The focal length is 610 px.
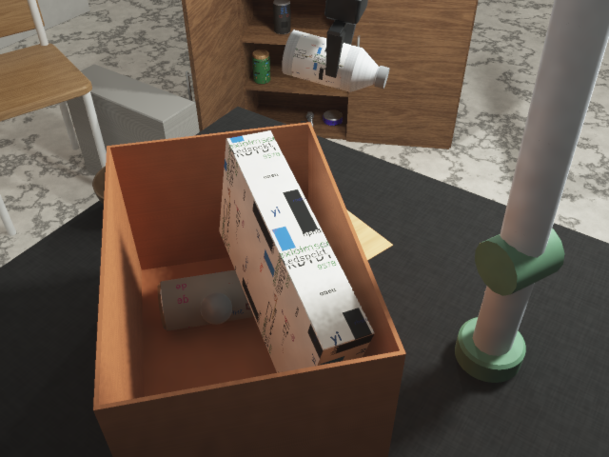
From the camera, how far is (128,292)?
0.74 m

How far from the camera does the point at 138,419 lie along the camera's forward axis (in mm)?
506

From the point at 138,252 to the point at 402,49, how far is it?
1.69 m

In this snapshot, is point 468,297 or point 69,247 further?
point 69,247

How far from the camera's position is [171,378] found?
2.506 ft

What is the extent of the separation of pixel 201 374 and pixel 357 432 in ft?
0.82

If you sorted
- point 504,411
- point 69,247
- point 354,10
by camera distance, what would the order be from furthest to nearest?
point 69,247 > point 354,10 > point 504,411

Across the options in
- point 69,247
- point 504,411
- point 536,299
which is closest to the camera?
point 504,411

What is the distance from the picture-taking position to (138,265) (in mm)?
877

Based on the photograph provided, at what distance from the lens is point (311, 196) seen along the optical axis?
851 millimetres

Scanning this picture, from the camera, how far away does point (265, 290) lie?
69.0 cm

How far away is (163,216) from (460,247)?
0.45 meters

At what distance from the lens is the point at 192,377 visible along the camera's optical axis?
0.77 meters

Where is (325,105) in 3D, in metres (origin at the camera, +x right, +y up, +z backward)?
(0.096, 0.555, -2.759)

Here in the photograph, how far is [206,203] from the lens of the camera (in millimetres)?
849

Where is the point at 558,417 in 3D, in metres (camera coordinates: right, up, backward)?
(0.300, -0.224, -0.726)

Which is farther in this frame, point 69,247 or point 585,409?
point 69,247

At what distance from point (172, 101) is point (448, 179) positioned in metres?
1.09

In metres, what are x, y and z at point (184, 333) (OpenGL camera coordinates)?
(-0.160, -0.140, -0.816)

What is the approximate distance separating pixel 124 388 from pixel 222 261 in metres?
0.33

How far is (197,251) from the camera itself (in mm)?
905

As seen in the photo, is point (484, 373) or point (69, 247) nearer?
point (484, 373)

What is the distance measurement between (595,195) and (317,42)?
1.83 metres
